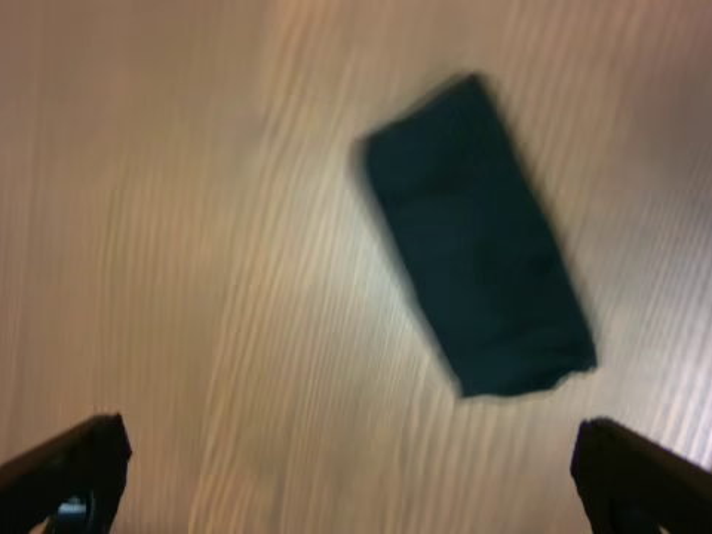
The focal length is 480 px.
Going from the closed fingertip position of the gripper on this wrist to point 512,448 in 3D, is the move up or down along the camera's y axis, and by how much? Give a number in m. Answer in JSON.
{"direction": "down", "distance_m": 0.095}

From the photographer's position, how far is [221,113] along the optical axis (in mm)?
361

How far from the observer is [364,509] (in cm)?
38.2

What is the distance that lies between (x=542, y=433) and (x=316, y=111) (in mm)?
276

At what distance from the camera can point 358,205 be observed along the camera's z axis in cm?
34.5

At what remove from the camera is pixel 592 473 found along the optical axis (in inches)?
3.50

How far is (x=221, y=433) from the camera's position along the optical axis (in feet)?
1.337

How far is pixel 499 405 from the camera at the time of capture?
34.0cm

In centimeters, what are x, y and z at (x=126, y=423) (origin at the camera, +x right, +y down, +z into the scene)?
(-20.9, 14.2, 43.4)

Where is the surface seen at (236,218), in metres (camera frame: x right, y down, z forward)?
(-0.092, -0.037, 0.372)

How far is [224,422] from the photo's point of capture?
0.405 m

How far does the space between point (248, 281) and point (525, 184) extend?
21.4cm

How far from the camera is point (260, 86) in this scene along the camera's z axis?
350mm

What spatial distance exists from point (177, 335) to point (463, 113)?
0.286m

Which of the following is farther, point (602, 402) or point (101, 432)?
point (602, 402)

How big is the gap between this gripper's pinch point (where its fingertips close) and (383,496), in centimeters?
31.7

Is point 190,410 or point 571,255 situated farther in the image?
point 190,410

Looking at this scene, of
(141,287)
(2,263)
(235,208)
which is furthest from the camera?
(2,263)

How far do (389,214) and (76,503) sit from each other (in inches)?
10.44

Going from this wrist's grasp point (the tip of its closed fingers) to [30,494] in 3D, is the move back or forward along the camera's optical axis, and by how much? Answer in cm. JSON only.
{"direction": "back", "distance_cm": 2.7}

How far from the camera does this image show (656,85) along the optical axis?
0.933 ft

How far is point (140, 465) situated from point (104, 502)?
15.99 inches

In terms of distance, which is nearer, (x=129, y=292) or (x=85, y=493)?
(x=85, y=493)

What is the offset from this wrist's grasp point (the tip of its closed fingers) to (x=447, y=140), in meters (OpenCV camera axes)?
(0.059, -0.115, 0.211)

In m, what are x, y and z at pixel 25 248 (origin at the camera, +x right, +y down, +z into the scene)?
(-0.302, -0.017, 0.434)

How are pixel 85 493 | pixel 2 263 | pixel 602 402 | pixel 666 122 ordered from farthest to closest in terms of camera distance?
pixel 2 263 → pixel 602 402 → pixel 666 122 → pixel 85 493

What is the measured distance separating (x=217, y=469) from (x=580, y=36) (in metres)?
0.425
